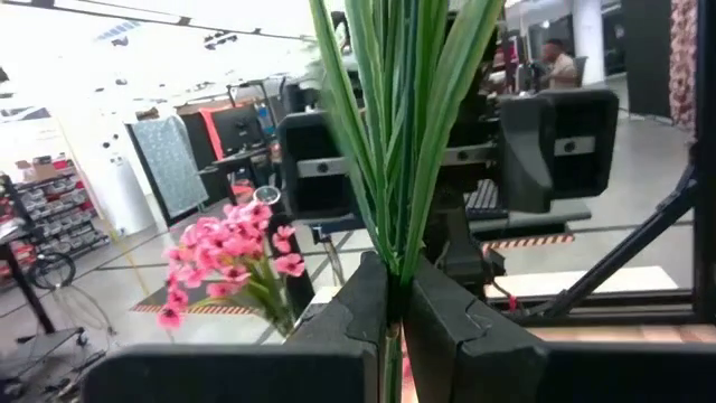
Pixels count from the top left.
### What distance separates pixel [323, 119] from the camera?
20 cm

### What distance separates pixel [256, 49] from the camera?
505 cm

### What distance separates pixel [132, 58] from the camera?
474 cm

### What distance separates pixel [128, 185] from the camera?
519 cm

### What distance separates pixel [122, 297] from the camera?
357 cm

